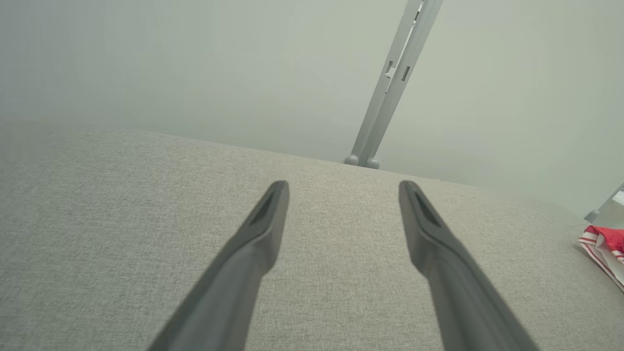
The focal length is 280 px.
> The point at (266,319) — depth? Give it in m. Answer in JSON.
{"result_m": 0.203}
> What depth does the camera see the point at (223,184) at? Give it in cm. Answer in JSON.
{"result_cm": 31.8}
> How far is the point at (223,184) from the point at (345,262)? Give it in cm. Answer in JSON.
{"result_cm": 16.0}
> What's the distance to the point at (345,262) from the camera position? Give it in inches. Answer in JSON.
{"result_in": 10.3}
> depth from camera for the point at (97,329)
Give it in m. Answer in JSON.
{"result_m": 0.175}
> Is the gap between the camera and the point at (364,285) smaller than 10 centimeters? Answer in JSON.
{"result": false}
